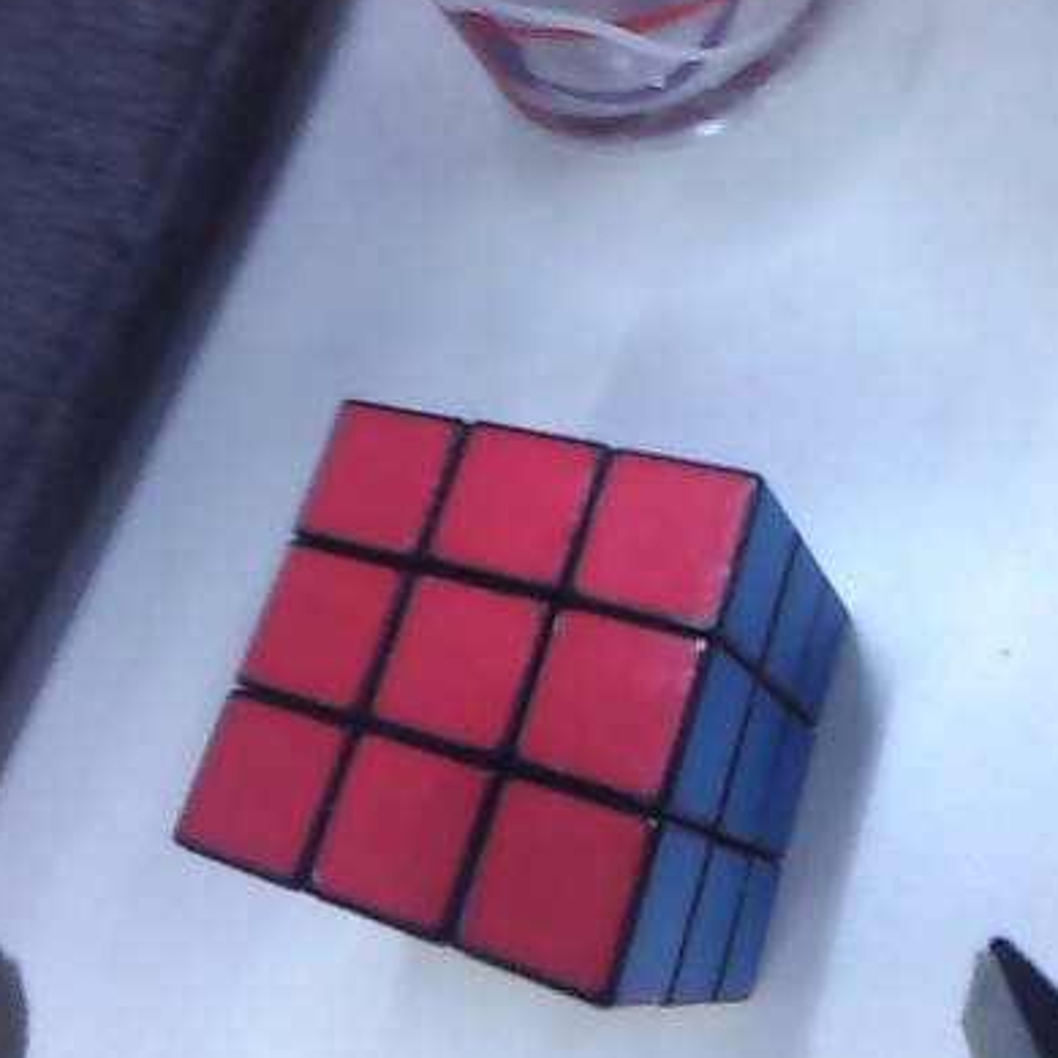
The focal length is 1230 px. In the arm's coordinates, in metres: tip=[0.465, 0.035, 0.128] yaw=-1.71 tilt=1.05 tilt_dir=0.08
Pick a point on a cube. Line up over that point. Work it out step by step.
Cube: pixel (520, 722)
Going straight down, the gripper lands at: (636, 994)
Gap right in the image ≈ -0.012 m
Gap up in the image ≈ 0.027 m
Image right, in the arm's axes = (cos(yaw), sin(yaw)) = (cos(-1.71), sin(-1.71)) = (-0.139, -0.990)
Image up, in the arm's axes = (-sin(yaw), cos(yaw)) = (0.990, -0.139)
Move = gap right × image right + gap up × image up = -0.012 × (-0.139, -0.990) + 0.027 × (0.990, -0.139) = (0.028, 0.008) m
Goal = tip + move = (0.465, 0.035) + (0.028, 0.008) = (0.493, 0.043) m
Distance to move = √(0.028² + 0.008²) = 0.029 m
Lined up already (within 0.02 m)? 0.029 ≥ 0.02, so no
